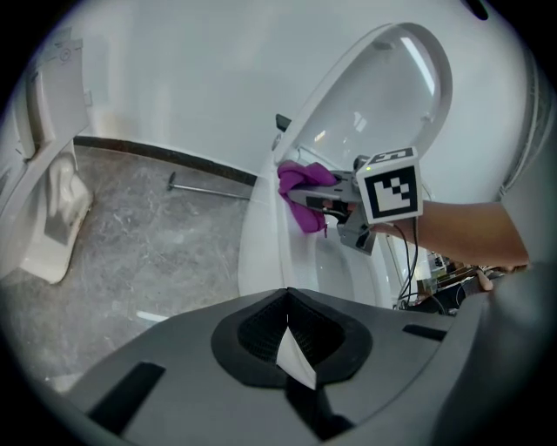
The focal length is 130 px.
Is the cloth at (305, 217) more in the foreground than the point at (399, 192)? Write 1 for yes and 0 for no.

0

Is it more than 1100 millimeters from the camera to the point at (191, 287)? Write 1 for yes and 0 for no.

0

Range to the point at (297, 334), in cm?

The point at (297, 334) sits about 8.9 centimeters away.

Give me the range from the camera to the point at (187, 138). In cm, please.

Its depth is about 53.5 centimeters.

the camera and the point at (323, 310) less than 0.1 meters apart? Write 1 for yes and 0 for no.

1

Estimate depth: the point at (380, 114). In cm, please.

The depth is 23.3 centimeters.

